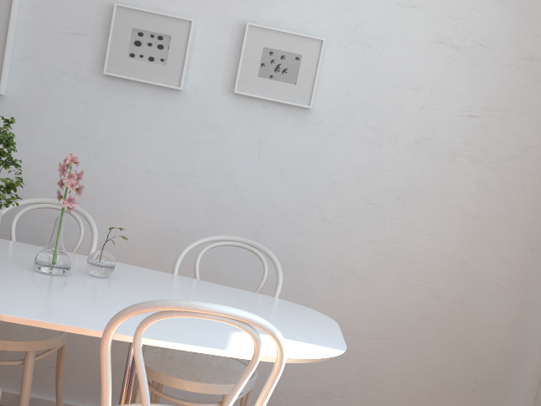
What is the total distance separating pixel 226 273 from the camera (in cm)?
304

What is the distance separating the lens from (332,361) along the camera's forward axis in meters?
3.06

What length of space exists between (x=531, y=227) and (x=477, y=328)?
0.47 meters

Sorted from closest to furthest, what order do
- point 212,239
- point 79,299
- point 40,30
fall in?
point 79,299, point 212,239, point 40,30

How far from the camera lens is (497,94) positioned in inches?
118

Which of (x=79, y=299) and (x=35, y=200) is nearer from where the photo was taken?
(x=79, y=299)

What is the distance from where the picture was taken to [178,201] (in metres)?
3.02

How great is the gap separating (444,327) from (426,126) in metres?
0.83

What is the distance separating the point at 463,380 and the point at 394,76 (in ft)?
4.21

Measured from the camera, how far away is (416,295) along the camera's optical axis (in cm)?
304

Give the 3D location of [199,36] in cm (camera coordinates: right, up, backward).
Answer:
(-28, 65, -298)

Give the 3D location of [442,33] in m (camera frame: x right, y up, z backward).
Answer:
(0.68, 0.67, -2.97)

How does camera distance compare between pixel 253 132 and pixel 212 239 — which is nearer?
pixel 212 239

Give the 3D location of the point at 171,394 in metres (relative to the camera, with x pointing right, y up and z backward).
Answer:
(-0.41, -0.80, -3.07)

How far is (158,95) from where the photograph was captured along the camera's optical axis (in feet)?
9.84

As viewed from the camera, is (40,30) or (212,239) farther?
(40,30)

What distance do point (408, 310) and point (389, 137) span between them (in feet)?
2.34

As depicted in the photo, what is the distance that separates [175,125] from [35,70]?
59 cm

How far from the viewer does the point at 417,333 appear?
3.05 meters

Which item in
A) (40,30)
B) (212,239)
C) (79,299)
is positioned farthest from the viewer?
(40,30)

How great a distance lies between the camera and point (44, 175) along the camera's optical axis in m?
3.02

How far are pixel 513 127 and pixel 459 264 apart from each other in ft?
1.94

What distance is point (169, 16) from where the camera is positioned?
2.93 m
